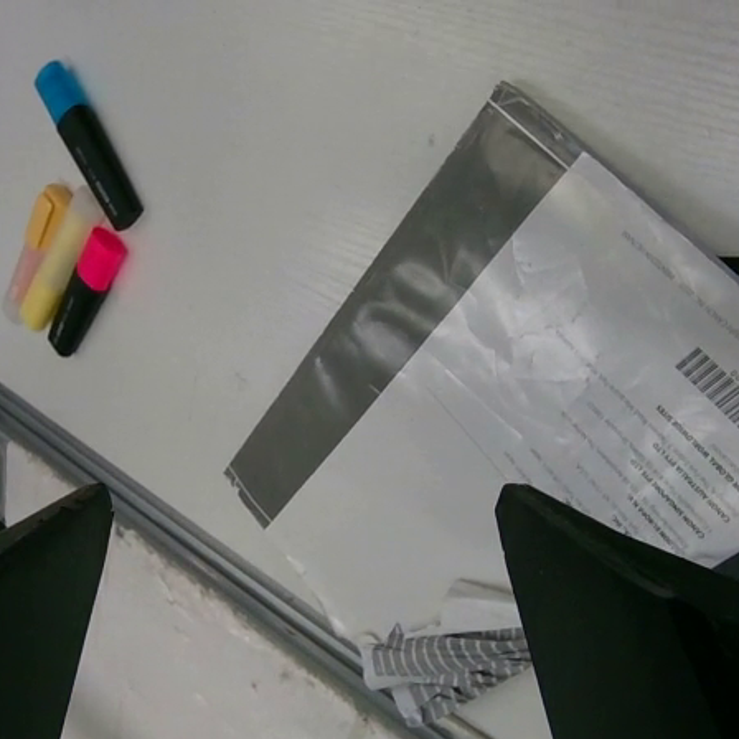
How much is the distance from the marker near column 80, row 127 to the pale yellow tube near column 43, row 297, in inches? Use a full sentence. Going straight from the marker near column 80, row 127 to the pale yellow tube near column 43, row 297 covers 4.7in.
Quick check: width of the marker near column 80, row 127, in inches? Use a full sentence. Measured across, the marker near column 80, row 127 comes to 1.0in.
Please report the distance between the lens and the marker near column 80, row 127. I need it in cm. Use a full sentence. Looking through the camera, the marker near column 80, row 127 is about 38.1cm away.
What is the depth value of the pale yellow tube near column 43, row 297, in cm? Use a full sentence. The pale yellow tube near column 43, row 297 is at a depth of 44.3cm.
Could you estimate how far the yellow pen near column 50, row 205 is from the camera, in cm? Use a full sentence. The yellow pen near column 50, row 205 appears at a camera distance of 41.4cm.
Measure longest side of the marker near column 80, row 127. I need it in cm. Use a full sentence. Judging from the image, the marker near column 80, row 127 is about 10.7cm long.
